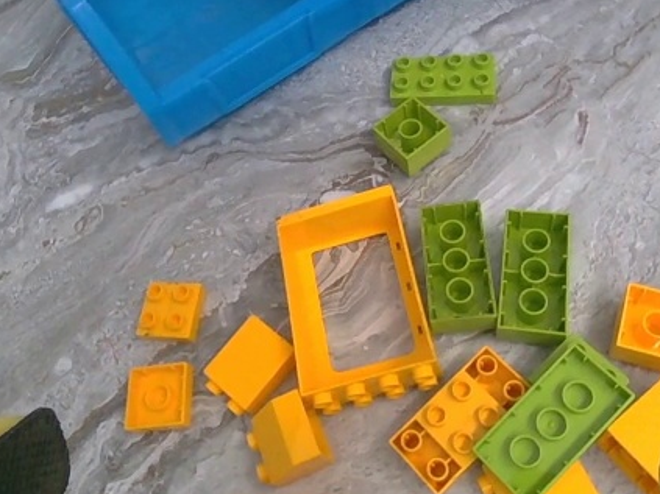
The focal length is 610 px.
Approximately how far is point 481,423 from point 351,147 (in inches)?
7.15

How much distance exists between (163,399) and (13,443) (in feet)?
0.800

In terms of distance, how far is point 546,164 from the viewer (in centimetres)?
34.1

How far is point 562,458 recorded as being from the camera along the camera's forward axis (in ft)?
0.824

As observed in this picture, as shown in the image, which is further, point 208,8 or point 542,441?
point 208,8

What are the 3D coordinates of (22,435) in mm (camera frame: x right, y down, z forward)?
(-42, 26, 86)

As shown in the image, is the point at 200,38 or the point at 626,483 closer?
the point at 626,483

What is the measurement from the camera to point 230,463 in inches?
12.08

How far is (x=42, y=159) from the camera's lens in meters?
0.424

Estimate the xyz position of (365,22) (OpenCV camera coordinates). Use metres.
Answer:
(0.023, -0.144, 0.386)

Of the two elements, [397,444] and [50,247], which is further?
[50,247]

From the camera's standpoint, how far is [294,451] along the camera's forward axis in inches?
10.66

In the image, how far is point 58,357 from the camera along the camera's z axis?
35.3cm

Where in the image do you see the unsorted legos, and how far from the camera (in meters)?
(459, 262), 0.313 meters

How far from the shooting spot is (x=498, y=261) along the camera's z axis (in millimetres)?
322

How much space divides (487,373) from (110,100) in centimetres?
32.1

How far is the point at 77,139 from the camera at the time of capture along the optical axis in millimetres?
425

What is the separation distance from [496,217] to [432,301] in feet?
0.214
